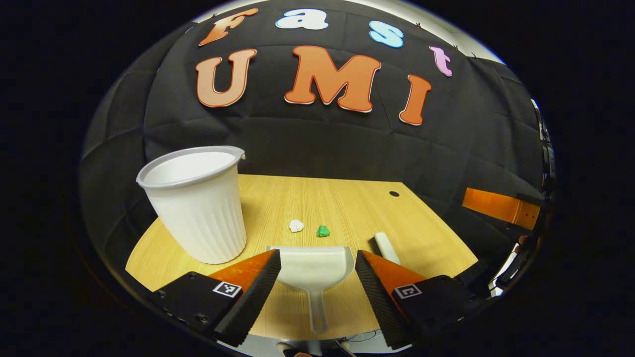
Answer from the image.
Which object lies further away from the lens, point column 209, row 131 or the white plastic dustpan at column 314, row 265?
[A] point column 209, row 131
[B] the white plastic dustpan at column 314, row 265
A
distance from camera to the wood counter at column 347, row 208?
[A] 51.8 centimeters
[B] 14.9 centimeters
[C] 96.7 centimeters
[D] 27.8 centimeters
A
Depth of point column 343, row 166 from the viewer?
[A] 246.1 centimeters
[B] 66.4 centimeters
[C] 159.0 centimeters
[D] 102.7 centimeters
B
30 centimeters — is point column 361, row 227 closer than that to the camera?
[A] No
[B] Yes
A
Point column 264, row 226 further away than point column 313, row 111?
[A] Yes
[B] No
B
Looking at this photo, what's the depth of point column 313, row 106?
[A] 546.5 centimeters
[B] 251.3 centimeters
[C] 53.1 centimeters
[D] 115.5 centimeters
C
